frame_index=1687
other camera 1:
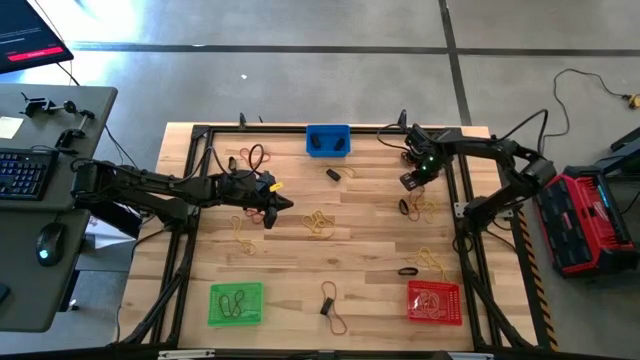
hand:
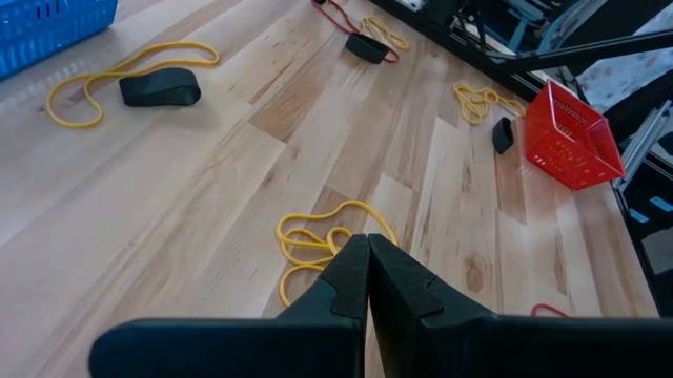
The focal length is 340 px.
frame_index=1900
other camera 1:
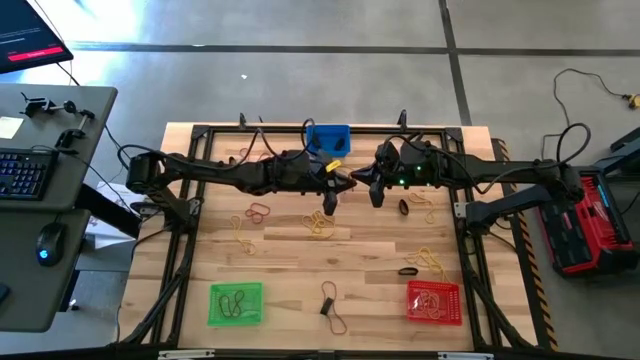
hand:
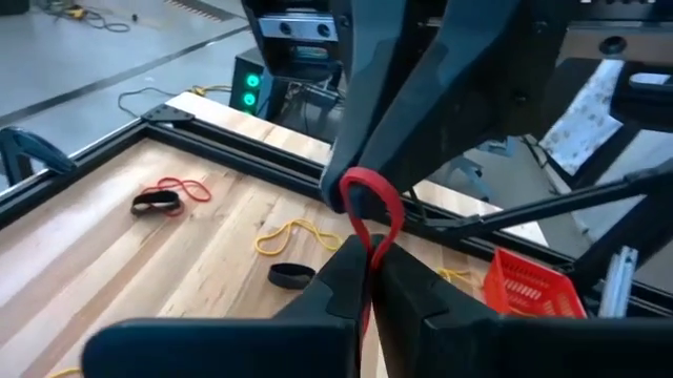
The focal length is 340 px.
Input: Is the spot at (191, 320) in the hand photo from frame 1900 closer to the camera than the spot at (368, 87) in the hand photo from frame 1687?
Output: yes
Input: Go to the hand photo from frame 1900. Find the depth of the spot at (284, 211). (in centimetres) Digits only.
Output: 49.1
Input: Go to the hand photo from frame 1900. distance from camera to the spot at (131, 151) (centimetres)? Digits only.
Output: 49.3
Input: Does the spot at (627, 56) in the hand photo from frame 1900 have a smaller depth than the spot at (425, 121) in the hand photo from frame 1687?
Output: yes
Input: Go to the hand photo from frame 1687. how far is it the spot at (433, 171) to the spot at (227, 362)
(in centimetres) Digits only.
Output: 34.1
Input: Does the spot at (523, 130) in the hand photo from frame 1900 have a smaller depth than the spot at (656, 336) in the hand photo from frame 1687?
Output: no
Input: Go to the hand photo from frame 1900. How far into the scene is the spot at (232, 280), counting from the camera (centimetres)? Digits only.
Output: 37.7
